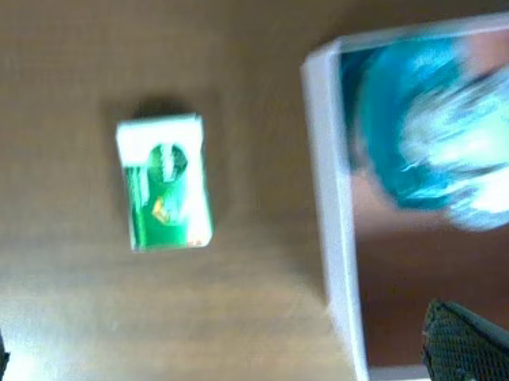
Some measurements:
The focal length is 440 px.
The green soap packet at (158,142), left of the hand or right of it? left
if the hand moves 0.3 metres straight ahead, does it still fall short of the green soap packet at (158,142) nope
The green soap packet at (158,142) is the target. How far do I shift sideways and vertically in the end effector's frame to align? 0.040 metres to the left, 0.041 metres down
